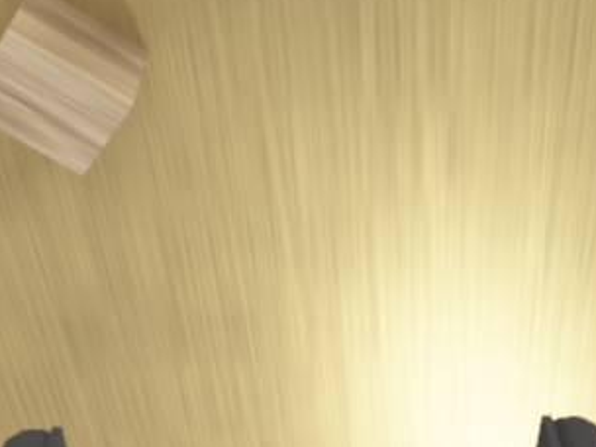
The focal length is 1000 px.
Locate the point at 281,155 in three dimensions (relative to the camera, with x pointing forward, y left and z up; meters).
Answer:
(0.344, 0.006, 0.023)

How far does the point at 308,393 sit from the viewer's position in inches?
16.40

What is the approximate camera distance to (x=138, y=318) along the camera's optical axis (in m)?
0.394

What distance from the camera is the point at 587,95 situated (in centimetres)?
32.5

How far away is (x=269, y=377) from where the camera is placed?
0.412 metres

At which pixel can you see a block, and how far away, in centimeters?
(57, 81), 29.0 centimeters

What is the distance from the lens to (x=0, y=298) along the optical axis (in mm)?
390

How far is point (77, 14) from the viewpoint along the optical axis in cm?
31.0

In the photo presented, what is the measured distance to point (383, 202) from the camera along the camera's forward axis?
354mm

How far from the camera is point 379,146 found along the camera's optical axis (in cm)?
34.0
